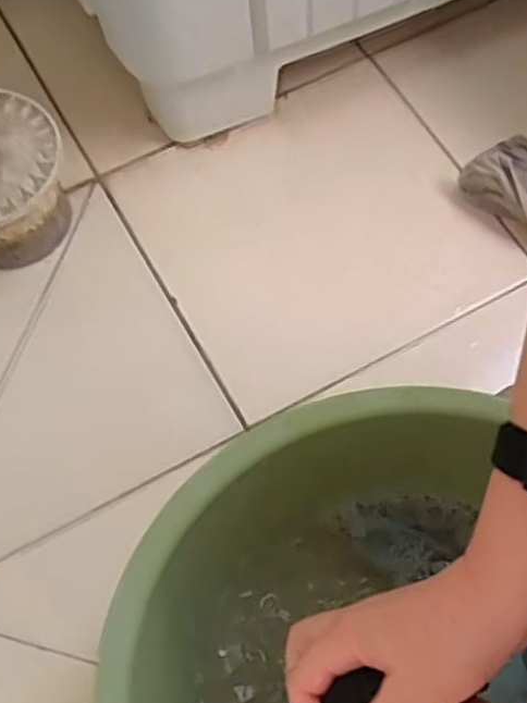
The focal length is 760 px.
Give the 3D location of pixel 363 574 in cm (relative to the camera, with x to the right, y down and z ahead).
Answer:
(7.3, 16.2, 53.3)

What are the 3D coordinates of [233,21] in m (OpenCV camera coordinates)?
(-0.022, -0.271, 0.691)

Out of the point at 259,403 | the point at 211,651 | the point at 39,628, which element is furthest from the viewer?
the point at 259,403

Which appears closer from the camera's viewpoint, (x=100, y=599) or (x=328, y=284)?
(x=100, y=599)

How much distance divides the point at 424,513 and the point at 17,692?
33.1 centimetres

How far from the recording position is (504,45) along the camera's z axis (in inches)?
35.39

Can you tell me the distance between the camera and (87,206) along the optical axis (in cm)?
75.9

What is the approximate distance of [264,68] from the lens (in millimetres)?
745

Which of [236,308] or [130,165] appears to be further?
[130,165]

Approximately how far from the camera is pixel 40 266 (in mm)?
756

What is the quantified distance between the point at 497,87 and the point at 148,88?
1.362ft

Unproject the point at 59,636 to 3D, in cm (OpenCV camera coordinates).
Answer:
(-15.6, 21.8, 56.7)

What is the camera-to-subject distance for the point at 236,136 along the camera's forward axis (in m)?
0.788

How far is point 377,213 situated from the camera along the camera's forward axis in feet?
2.495

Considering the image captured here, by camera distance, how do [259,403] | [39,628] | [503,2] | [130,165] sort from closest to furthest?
[39,628] < [259,403] < [130,165] < [503,2]

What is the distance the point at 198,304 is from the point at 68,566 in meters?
0.256

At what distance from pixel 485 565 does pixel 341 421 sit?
17.6 cm

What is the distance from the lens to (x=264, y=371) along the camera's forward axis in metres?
0.665

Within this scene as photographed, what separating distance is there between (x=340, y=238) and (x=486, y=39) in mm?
331

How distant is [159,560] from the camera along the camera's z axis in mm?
454

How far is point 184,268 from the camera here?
28.26 inches

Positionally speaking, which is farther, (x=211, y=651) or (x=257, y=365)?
(x=257, y=365)

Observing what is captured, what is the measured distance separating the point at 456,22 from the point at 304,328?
0.420 meters
